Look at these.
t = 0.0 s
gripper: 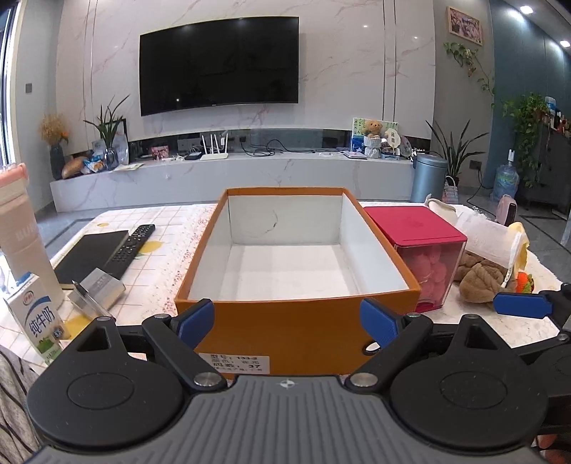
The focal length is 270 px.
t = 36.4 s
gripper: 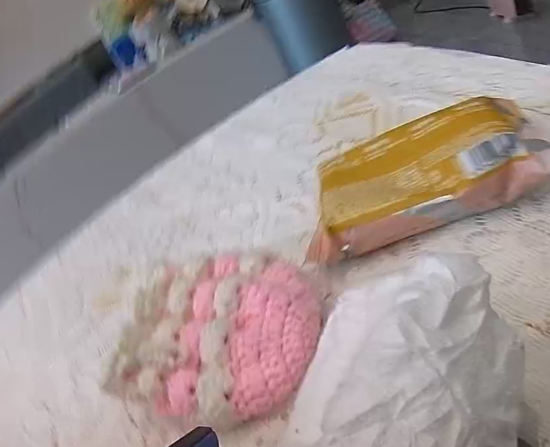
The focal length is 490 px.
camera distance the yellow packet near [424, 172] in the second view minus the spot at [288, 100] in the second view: -0.196 m.
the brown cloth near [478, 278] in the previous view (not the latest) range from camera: 0.303 m.
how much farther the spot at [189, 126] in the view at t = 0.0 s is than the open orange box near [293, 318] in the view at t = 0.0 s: 1.571 m.
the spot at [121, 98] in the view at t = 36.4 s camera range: 1.417 m.
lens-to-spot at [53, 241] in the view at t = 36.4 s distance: 1.440 m.
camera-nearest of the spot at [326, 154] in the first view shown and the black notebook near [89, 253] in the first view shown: The black notebook near [89, 253] in the first view shown.
